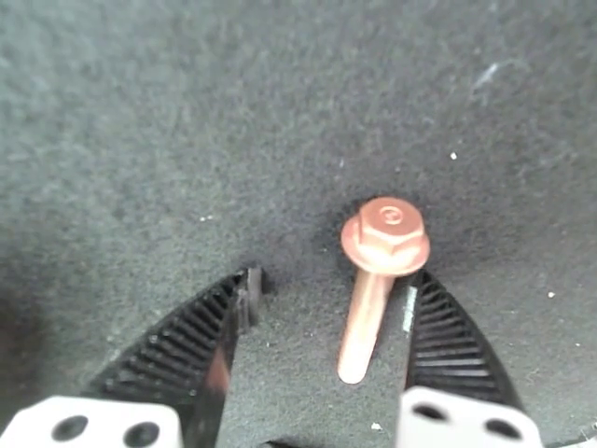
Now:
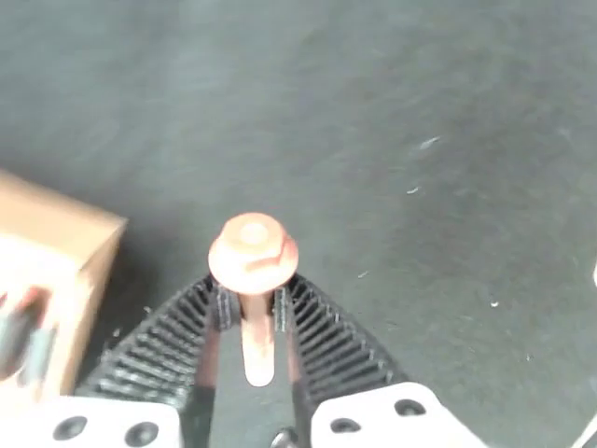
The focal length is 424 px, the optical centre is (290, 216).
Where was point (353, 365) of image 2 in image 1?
moved
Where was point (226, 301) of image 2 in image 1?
moved
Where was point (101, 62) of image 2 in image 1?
out of view
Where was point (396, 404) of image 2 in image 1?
on the gripper
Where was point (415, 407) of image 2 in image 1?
on the gripper
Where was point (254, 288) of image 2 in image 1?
moved
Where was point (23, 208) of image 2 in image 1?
out of view
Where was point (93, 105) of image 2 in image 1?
out of view
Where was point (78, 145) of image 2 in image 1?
out of view
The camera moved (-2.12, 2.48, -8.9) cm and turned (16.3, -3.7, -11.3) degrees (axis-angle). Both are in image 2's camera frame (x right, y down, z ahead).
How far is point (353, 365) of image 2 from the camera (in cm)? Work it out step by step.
In image 1: it moved, so can't triangulate
Estimated depth ≈ 8.9 cm
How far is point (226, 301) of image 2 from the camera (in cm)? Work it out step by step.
In image 1: it moved, so can't triangulate
Estimated depth ≈ 11.2 cm
